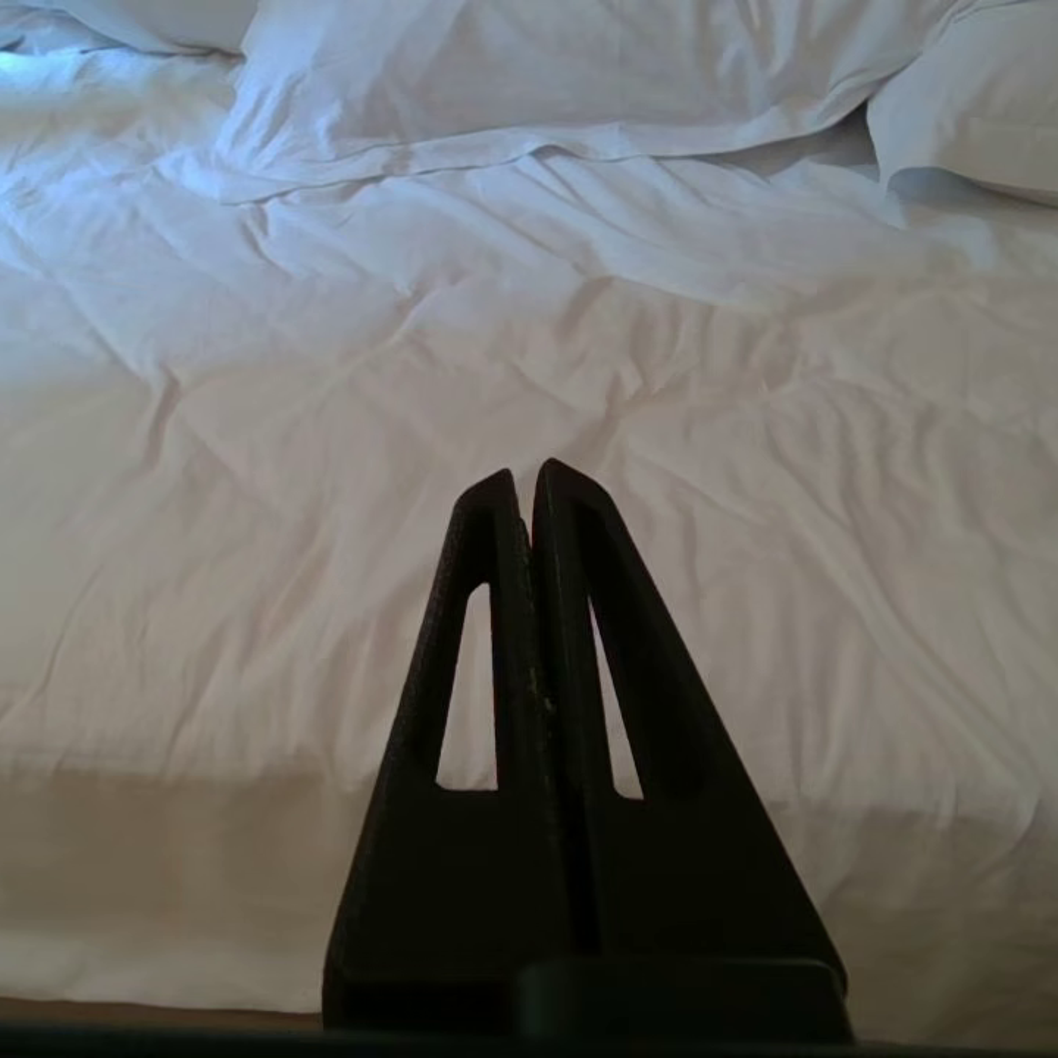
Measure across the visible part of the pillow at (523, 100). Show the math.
Real span ~ 62.1 cm
Endpoints: (237, 100), (863, 100)
Span in the image = 863 - 237 = 626 px
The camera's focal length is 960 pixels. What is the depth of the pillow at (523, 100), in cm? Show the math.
Distance = focal length * real span / span in the image = 960 * 62.1 / 626 = 95.2 cm
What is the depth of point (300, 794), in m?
0.503
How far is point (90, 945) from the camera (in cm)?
61.7
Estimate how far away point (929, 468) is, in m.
0.607
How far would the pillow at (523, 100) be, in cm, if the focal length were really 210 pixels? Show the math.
Distance = focal length * real span / span in the image = 210 * 62.1 / 626 = 20.8 cm
